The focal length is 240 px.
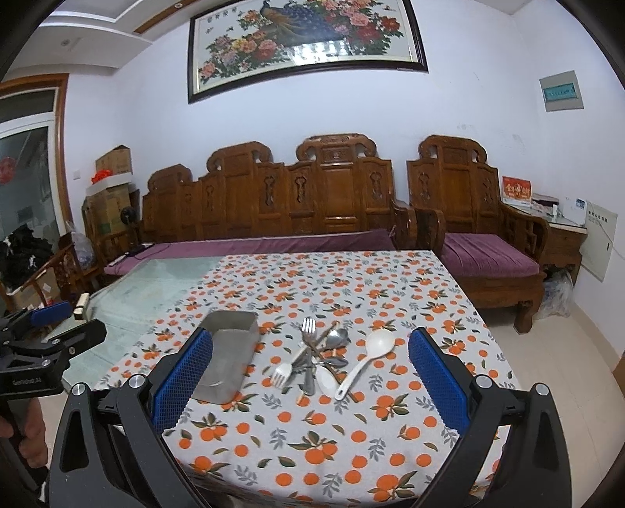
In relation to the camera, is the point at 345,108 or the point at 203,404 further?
the point at 345,108

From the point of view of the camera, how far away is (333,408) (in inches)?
12.78

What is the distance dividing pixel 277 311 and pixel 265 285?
5.98 inches

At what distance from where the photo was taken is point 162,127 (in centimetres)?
157.1

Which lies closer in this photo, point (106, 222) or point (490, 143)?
point (490, 143)

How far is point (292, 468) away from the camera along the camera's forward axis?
0.232 metres

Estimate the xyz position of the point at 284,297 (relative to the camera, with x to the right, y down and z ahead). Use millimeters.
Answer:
(-72, 91, 652)

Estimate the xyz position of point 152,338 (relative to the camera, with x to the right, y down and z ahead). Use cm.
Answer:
(-40.3, 18.9, 49.6)

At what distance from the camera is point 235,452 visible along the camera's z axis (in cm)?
25.3

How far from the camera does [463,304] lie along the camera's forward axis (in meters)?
0.523

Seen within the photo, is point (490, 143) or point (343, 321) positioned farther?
point (490, 143)

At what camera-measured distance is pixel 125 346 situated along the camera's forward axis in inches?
18.29

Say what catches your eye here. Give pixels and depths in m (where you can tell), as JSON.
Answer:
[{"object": "wooden armchair", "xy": [480, 234], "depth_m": 1.287}, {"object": "white plastic spoon", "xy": [367, 358], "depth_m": 0.406}, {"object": "empty rectangular metal tray", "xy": [229, 361]}]

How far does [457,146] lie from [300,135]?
107.5 cm

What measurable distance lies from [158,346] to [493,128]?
214.9cm

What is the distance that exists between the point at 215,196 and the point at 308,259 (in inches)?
45.42

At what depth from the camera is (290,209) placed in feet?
5.130

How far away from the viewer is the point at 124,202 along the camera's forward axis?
166.4 cm
